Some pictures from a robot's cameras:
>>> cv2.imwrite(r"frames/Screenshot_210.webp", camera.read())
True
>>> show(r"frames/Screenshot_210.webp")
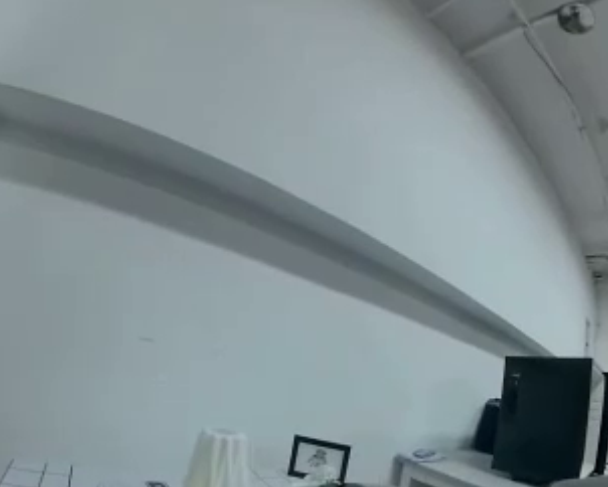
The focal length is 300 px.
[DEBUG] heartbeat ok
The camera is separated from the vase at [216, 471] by 0.220 metres.
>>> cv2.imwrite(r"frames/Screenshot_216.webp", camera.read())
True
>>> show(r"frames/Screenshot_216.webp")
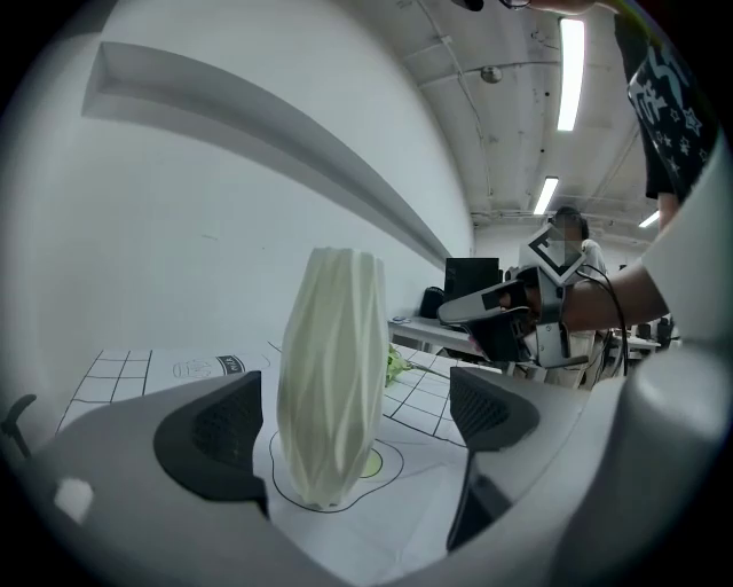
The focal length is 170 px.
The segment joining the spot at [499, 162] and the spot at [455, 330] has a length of 2.950 metres.
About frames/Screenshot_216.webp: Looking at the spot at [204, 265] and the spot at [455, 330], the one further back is the spot at [455, 330].
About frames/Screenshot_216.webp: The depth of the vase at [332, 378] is 0.078 metres.
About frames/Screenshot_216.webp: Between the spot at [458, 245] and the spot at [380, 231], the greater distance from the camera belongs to the spot at [458, 245].
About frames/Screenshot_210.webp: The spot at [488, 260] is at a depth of 1.334 metres.
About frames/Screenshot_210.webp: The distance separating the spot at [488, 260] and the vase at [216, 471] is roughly 1.485 metres.
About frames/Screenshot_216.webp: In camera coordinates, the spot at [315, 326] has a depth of 0.083 metres.
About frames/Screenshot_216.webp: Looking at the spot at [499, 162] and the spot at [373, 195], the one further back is the spot at [499, 162].
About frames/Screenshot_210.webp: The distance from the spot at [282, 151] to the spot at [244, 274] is 0.342 metres.
